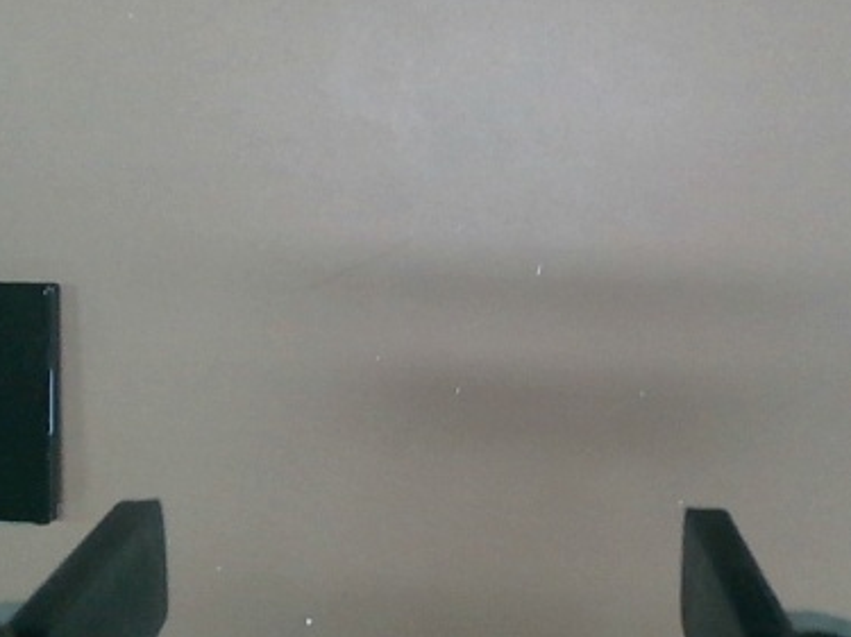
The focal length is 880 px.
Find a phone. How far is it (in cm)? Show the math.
Position in the image: (3, 352)
Edge pixels: (2, 284), (2, 520)
Span in pixels = 520 - 284 = 236 px
Real span ≈ 15.5 cm
Distance = focal length · real span / span in pixels = 880 · 15.5 / 236 = 57.8 cm
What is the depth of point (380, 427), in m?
0.57
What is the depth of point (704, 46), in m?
0.56
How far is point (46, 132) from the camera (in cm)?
56.4
